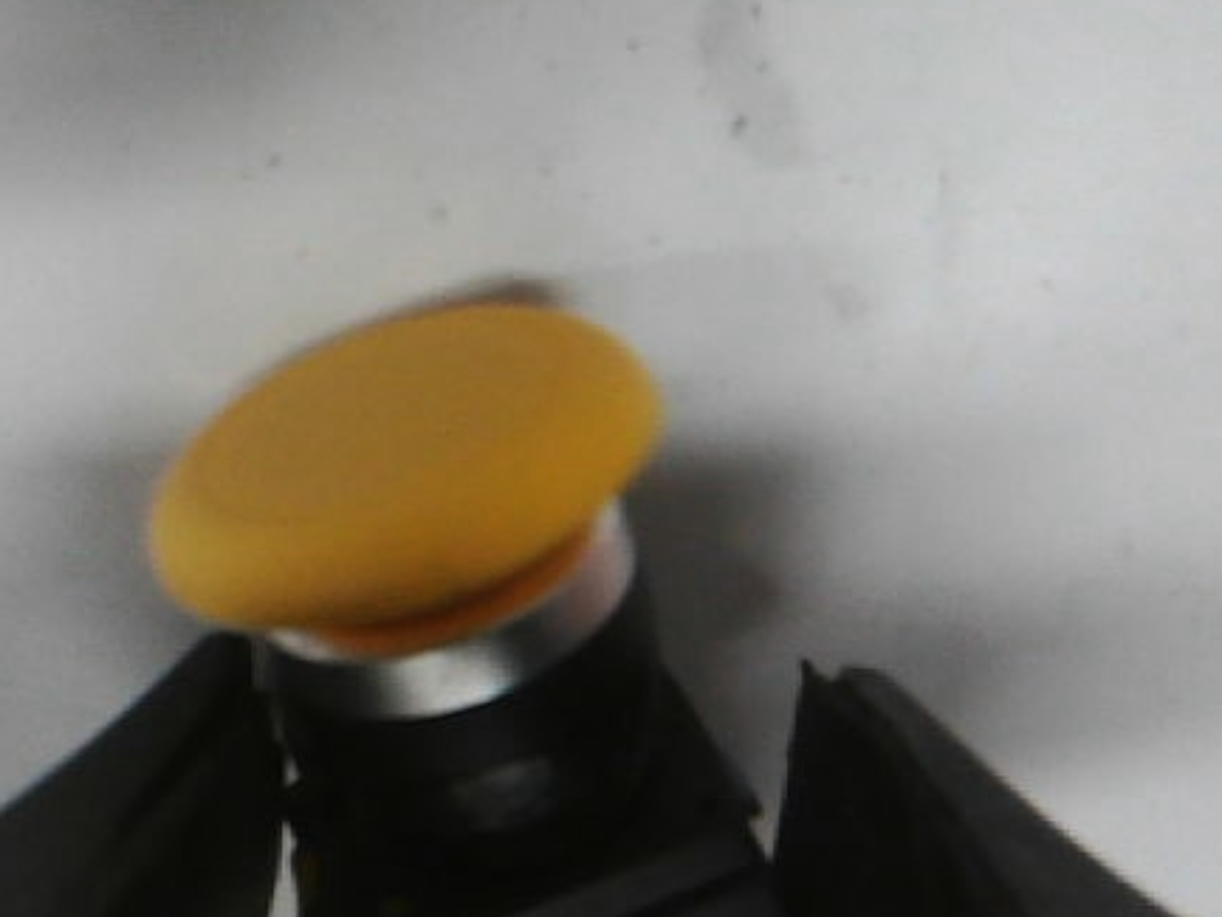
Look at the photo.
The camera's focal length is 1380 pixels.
**Question:** Can the hand, opened 0.05 meters, get around the yellow cap?
**Answer:** yes

**Question:** Distance of the yellow cap from the lens in meters? Digits only.
**Answer:** 0.100

